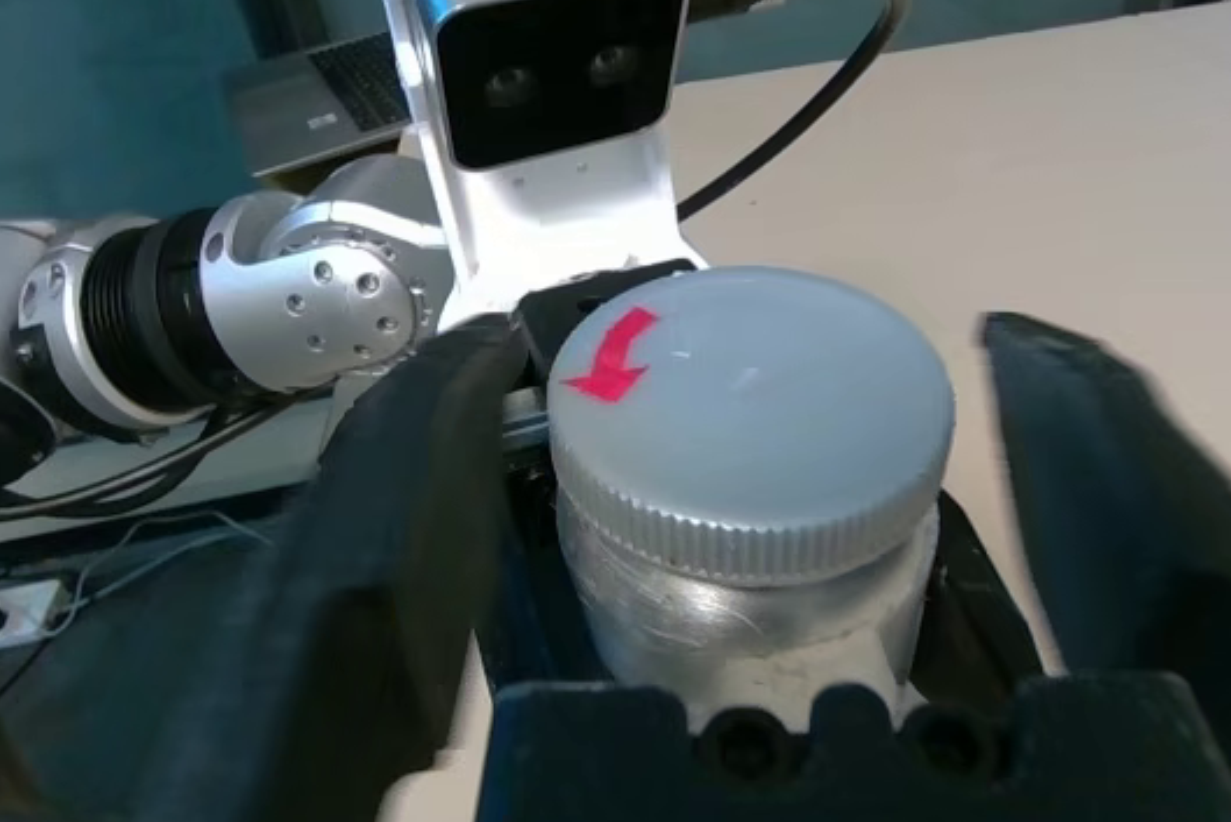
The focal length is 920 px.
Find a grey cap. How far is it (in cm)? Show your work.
Location: (752, 415)
Edges: (552, 426), (952, 426)
Apparent size = 952 - 552 = 400 px
True size ≈ 5.0 cm
Distance = focal length × true size / apparent size = 920 × 5.0 / 400 = 11.5 cm
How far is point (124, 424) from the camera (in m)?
0.292
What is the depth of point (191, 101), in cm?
134.6
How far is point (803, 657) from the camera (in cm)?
11.5
